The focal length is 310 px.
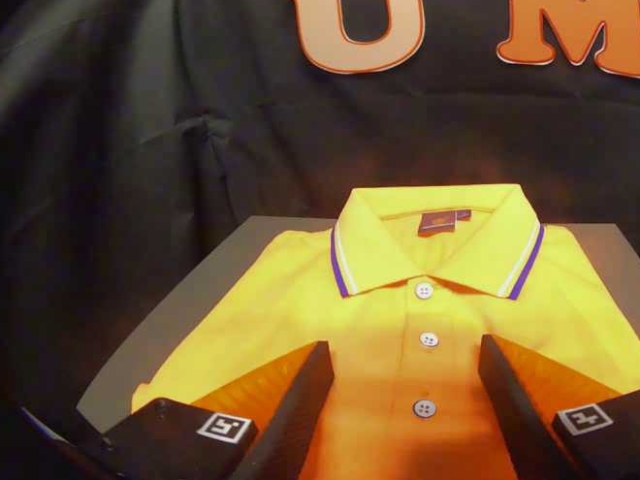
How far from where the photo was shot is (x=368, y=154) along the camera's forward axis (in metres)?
0.668

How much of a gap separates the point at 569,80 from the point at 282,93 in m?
0.626

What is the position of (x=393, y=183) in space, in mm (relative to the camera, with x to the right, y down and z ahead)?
(166, -148, 693)

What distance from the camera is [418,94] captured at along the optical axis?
0.536 metres

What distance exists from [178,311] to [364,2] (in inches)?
26.07

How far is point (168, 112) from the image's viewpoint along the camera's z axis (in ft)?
2.002

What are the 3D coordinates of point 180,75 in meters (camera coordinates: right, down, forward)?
(-0.378, -0.431, 0.605)

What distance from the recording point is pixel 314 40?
53.0 centimetres

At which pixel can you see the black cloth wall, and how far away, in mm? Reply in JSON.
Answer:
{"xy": [163, 100], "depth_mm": 588}

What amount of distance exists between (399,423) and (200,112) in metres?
0.799

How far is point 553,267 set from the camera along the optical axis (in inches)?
7.67

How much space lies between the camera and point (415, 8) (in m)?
0.413

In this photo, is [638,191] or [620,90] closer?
[620,90]

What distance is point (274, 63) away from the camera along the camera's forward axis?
0.597 metres

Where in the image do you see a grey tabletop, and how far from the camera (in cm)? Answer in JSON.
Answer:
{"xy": [182, 304], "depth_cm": 28.5}

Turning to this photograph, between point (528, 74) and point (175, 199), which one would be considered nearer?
point (528, 74)

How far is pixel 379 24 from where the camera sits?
1.519ft

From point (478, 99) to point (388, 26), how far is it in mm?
251

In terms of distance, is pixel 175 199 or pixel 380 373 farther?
pixel 175 199
